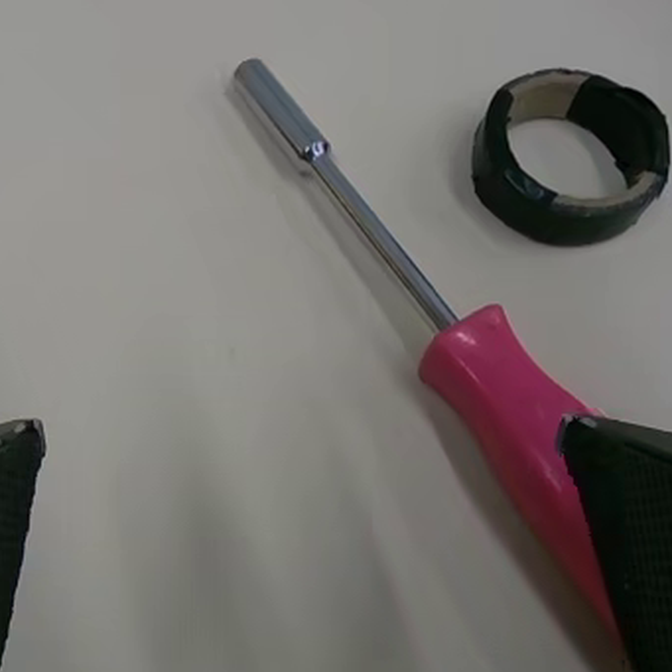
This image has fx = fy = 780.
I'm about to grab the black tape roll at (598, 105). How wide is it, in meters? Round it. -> 0.04m
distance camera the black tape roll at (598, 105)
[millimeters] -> 183mm
